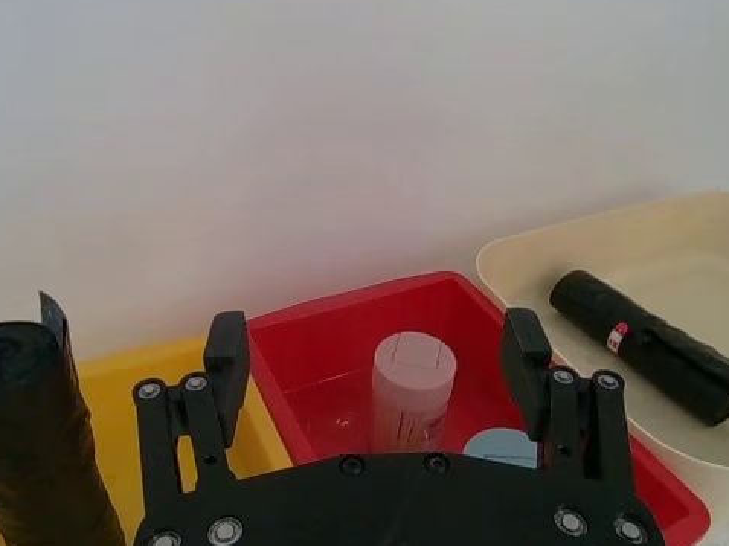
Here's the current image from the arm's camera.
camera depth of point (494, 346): 41.2 centimeters
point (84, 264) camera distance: 37.3 centimeters
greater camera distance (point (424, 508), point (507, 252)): Point (507, 252)
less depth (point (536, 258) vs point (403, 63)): Point (403, 63)
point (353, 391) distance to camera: 43.8 centimeters
